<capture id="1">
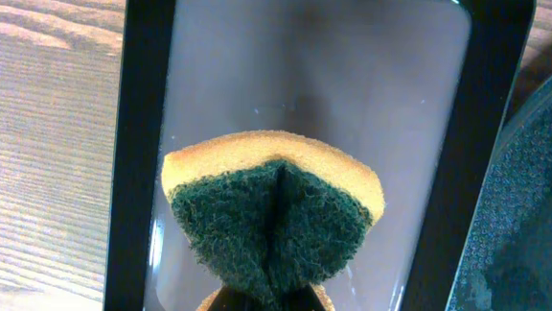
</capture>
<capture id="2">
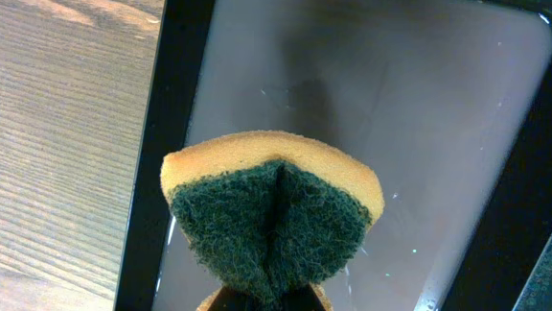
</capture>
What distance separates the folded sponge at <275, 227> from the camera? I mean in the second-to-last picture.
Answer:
Roughly 7.6 cm.
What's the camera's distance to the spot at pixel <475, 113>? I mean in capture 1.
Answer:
Depth: 16.4 cm.
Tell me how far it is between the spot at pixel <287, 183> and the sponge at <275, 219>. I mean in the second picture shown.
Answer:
~1.0 cm
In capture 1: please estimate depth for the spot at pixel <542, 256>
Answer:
It's 19.0 cm away.
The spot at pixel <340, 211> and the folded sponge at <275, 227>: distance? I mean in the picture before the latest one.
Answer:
I'd say 1.6 cm.
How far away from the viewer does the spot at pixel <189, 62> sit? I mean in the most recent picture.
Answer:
Around 16.3 cm.
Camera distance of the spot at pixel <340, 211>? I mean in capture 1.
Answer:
Roughly 7.4 cm.
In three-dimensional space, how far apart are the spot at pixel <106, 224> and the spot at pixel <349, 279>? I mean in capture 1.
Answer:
I get 17.1 cm.
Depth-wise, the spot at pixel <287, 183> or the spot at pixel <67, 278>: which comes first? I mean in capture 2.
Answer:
Should be the spot at pixel <287, 183>.
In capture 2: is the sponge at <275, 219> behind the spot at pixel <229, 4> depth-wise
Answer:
no
